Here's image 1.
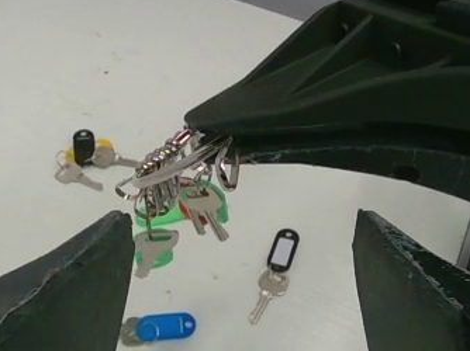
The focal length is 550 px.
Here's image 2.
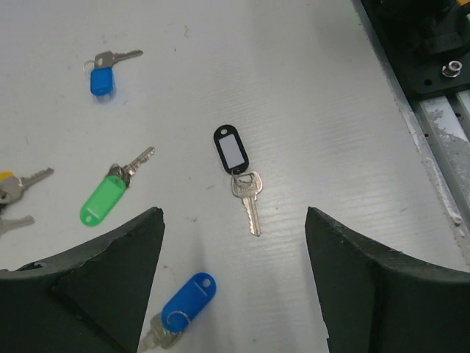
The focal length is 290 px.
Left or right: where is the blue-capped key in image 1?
left
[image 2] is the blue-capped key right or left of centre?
left
